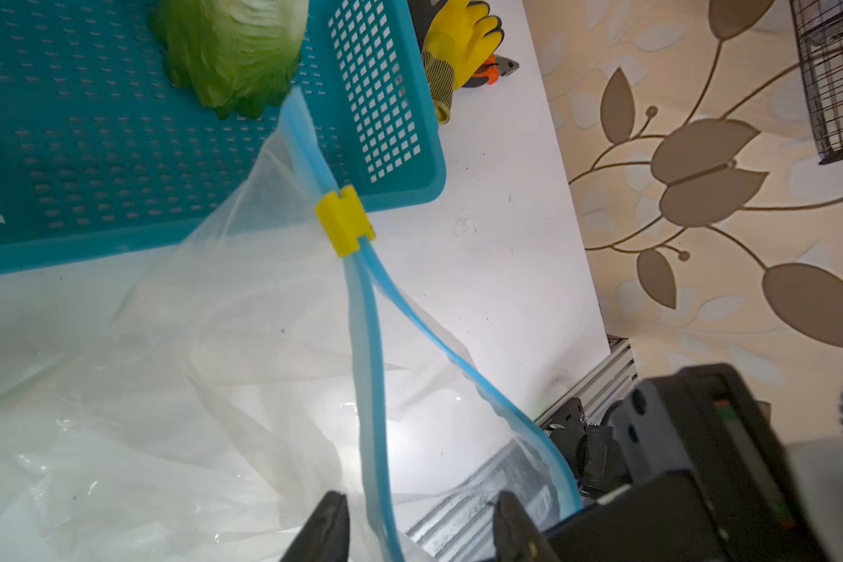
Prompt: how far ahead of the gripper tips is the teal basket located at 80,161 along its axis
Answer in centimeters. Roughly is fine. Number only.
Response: 22

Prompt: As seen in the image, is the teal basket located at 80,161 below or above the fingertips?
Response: above

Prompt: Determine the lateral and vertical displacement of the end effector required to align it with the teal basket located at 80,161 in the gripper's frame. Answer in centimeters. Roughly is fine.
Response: left: 26 and up: 6

